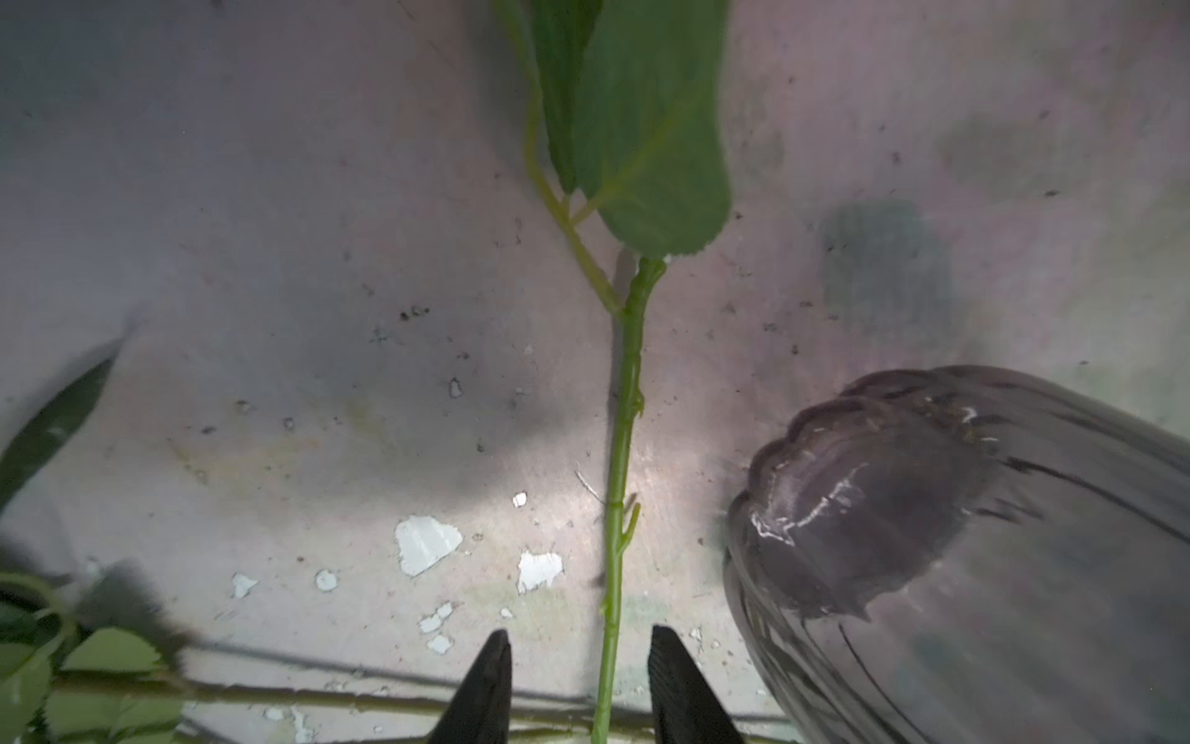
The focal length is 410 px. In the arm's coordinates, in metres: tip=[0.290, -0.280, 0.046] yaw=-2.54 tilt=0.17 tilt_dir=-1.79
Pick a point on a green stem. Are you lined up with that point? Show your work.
Green stem: at (621, 450)
Spot straight below the gripper: (560, 537)
Offset right in the image ~ 0.018 m
Offset up in the image ~ 0.028 m
Image right, in the arm's axes = (cos(yaw), sin(yaw)) = (cos(-2.54), sin(-2.54)) = (-0.824, -0.566)
Image up, in the arm's axes = (-sin(yaw), cos(yaw)) = (0.566, -0.824)
Move = offset right * image right + offset up * image up = 0.018 * (-0.824, -0.566) + 0.028 * (0.566, -0.824) = (0.001, -0.033) m
Goal = tip + move = (0.290, -0.280) + (0.001, -0.033) = (0.291, -0.313) m
Distance to move = sqrt(0.001**2 + (-0.033)**2) = 0.033 m
Lined up (within 0.02 m)? 0.033 >= 0.02, so no
